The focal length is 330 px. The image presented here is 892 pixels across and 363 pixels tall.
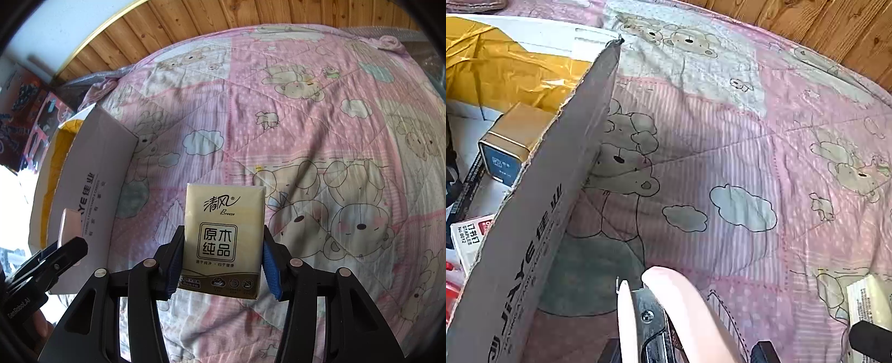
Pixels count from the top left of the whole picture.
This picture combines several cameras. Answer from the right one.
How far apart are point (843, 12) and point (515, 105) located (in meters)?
0.540

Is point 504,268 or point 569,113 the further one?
point 569,113

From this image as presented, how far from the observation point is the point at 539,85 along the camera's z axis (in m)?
0.255

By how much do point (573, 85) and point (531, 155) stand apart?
0.455 ft

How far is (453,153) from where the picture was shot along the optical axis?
255mm

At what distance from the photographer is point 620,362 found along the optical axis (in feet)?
0.312

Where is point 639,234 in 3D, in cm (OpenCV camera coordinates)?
(-2.3, 4.1, 26.0)

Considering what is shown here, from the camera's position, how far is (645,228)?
265mm

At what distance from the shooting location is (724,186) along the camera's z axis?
0.311m

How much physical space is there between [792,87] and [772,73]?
37 mm

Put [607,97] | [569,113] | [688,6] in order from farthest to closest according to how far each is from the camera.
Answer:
[688,6] > [607,97] > [569,113]

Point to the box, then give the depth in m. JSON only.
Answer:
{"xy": [527, 240], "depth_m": 0.144}

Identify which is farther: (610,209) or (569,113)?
(610,209)

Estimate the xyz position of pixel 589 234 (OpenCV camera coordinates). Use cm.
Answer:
(-6.1, 3.9, 24.9)

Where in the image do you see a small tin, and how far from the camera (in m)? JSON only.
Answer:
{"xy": [512, 150], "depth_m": 0.224}

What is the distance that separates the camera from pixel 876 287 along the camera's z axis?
17.1 cm

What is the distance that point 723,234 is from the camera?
277 mm

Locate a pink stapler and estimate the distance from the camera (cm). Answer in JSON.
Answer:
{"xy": [707, 350], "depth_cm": 9.1}

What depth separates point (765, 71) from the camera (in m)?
0.479

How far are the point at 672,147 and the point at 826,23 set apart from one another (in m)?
0.418
